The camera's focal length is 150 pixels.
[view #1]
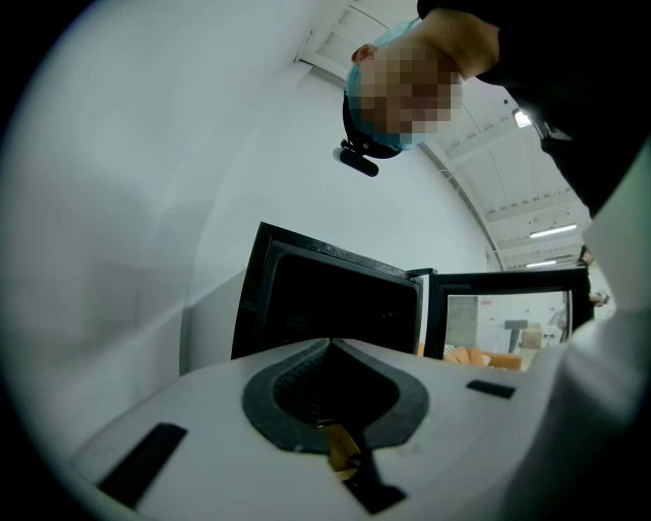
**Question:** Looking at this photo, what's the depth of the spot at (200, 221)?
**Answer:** 41.1 cm

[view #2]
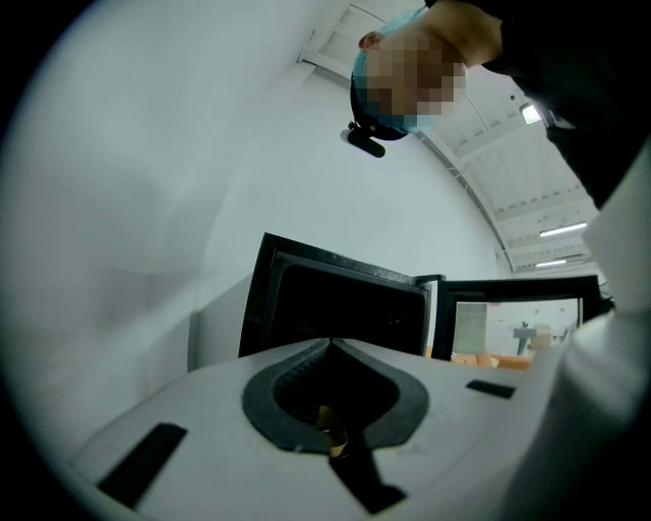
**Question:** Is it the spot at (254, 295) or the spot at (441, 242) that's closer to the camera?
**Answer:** the spot at (254, 295)

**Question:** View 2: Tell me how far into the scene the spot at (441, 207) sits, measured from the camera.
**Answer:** 108.1 cm

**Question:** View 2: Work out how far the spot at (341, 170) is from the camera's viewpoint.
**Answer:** 68.0 cm

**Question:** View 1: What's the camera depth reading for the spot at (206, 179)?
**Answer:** 42.3 cm

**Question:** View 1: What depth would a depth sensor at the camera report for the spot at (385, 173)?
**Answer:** 87.2 cm

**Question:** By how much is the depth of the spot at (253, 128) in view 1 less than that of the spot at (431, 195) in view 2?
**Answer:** 51.4 cm

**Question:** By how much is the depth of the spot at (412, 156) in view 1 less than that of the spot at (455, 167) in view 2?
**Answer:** 26.3 cm

